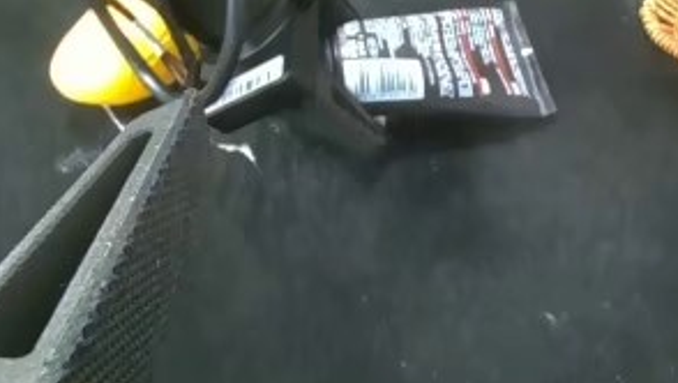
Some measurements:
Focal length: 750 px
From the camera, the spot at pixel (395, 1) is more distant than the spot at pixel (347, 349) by nine centimetres.
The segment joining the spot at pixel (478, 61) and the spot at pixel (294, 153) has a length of ten centimetres.
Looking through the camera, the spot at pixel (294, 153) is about thirty-eight centimetres away.
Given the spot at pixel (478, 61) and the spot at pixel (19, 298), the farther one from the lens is the spot at pixel (478, 61).
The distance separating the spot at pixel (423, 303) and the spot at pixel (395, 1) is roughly eighteen centimetres.
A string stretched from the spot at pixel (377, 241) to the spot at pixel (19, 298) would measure twenty-six centimetres.
